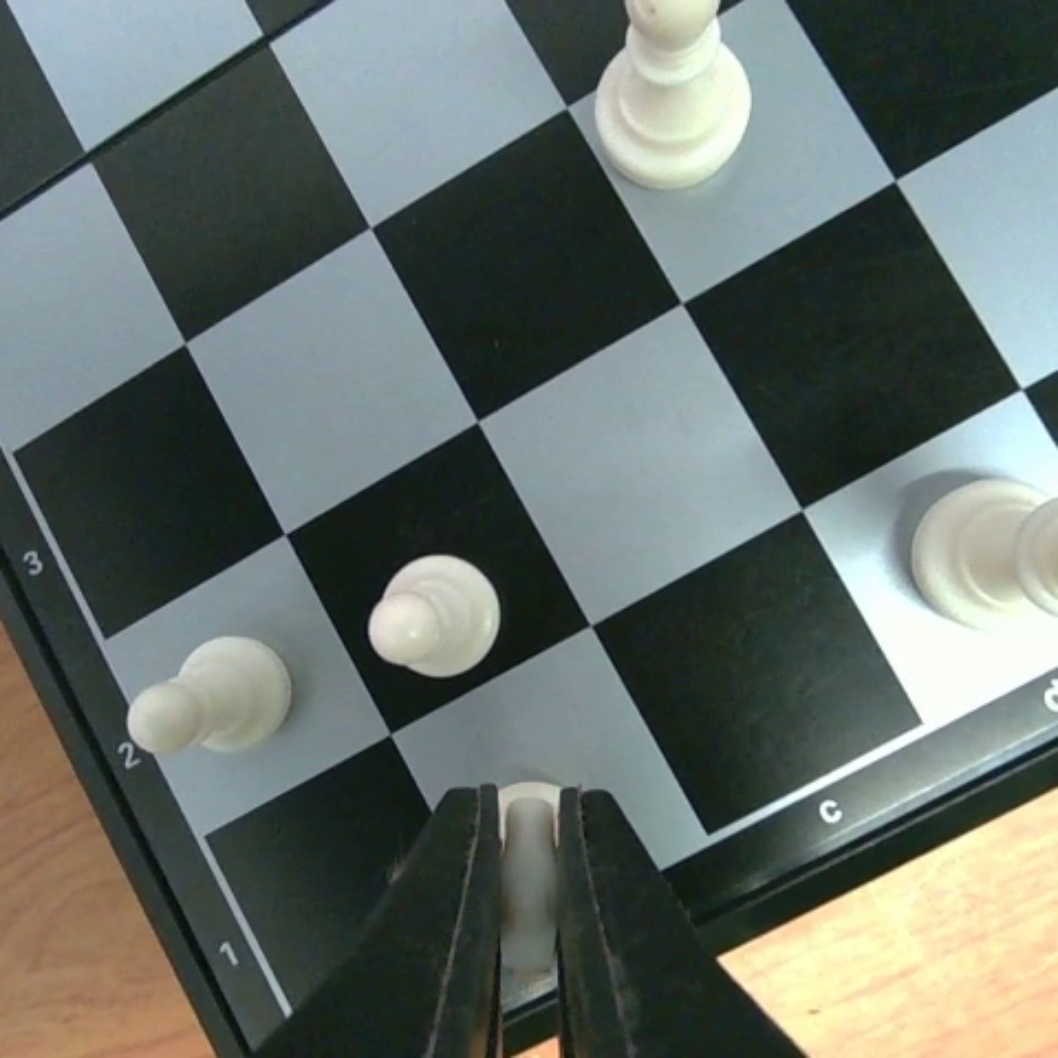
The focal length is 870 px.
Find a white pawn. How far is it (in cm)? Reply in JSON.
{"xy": [673, 93], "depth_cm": 9.9}
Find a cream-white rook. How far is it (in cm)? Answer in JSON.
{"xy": [1006, 556], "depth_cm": 9.3}
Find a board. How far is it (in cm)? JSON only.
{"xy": [261, 303], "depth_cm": 12.2}
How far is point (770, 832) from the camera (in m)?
0.112
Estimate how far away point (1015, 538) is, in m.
0.093
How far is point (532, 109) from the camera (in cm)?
11.8
